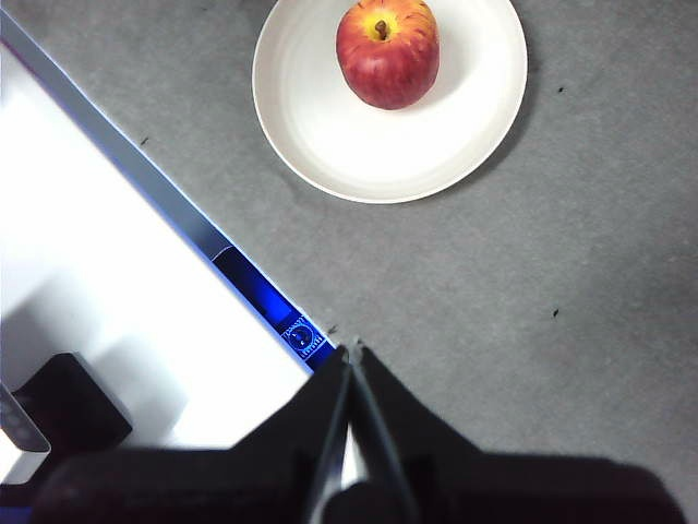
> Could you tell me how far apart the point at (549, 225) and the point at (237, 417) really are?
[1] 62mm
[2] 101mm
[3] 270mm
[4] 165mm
3
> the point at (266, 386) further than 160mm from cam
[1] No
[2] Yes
2
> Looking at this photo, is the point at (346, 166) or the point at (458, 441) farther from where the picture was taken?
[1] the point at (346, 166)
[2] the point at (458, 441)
1
